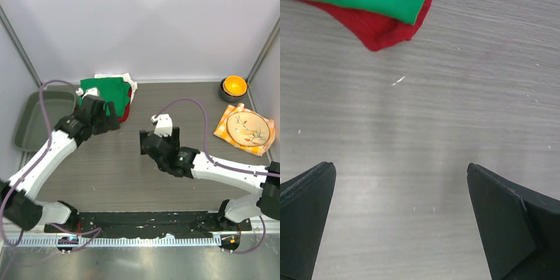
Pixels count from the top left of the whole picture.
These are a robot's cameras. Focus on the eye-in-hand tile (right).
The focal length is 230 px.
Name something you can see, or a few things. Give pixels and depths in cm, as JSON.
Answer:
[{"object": "dark red t-shirt", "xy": [385, 32], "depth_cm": 31.3}]

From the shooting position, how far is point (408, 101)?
35.1 centimetres

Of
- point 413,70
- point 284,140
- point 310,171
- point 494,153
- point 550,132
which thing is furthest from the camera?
point 550,132

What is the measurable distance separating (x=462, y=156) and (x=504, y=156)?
0.081m

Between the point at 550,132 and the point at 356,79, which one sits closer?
the point at 356,79

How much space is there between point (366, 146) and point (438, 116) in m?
0.123

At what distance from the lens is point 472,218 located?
405mm

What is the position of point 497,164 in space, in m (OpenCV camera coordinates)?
(0.135, 0.042, 0.409)

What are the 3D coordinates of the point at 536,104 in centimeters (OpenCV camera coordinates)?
(21.0, -6.5, 42.3)

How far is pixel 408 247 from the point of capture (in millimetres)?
373

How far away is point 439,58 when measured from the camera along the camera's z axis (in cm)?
36.0

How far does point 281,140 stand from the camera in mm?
302

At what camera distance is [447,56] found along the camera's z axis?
364mm

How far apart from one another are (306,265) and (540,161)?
43.4 centimetres

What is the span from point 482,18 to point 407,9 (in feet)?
0.503

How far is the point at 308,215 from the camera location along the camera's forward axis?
105mm

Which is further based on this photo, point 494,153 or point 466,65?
point 494,153

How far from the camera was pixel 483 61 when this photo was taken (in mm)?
383
